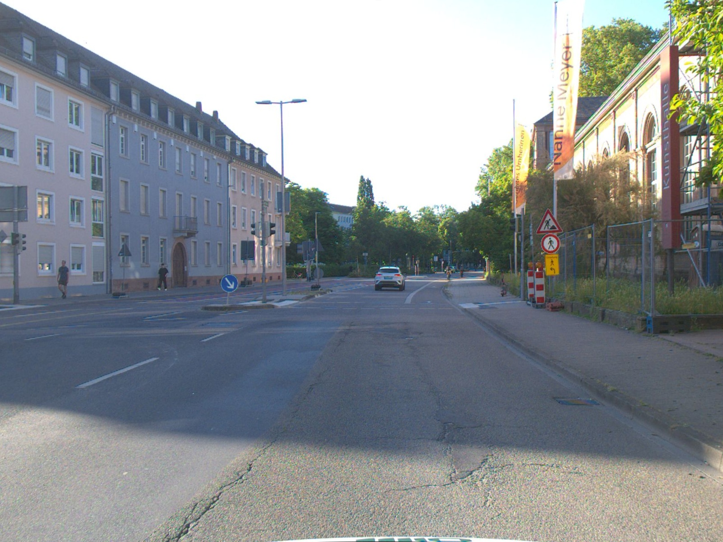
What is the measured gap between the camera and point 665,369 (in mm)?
9808

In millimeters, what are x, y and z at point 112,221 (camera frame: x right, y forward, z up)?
(-15699, 46257, 2968)

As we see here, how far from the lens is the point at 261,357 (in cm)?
1226

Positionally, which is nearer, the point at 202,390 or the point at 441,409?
the point at 441,409

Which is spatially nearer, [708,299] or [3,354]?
[3,354]

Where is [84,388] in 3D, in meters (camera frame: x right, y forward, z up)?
(-3.49, 9.27, -1.41)

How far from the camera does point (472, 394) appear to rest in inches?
351

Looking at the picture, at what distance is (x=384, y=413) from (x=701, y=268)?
47.1ft

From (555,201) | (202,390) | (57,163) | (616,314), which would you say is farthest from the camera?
(57,163)

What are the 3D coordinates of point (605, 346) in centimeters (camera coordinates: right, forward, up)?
(421, 1251, -125)

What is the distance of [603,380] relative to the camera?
937 cm

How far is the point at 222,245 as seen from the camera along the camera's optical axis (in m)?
65.8

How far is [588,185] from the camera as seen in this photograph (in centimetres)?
2596

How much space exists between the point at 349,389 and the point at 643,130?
29382mm

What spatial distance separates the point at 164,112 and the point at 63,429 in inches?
2071

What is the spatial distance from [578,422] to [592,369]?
294 cm

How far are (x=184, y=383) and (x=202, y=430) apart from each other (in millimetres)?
2874

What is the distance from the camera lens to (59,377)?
32.8ft

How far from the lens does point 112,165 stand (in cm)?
4655

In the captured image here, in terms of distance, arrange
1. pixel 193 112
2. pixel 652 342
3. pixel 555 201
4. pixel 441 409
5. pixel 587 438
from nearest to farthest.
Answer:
pixel 587 438
pixel 441 409
pixel 652 342
pixel 555 201
pixel 193 112

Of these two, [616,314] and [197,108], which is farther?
[197,108]

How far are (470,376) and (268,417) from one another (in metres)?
3.97

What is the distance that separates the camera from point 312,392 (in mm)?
8930
